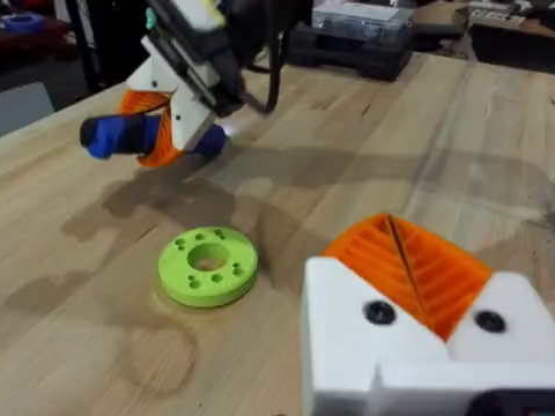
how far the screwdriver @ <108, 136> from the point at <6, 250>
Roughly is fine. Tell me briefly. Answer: Approximately 15cm.
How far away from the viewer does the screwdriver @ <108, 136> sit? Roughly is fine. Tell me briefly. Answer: Depth: 41cm.
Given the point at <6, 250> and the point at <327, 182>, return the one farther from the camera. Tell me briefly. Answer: The more distant is the point at <327, 182>.
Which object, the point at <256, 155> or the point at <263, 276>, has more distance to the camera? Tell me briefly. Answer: The farther one is the point at <256, 155>.
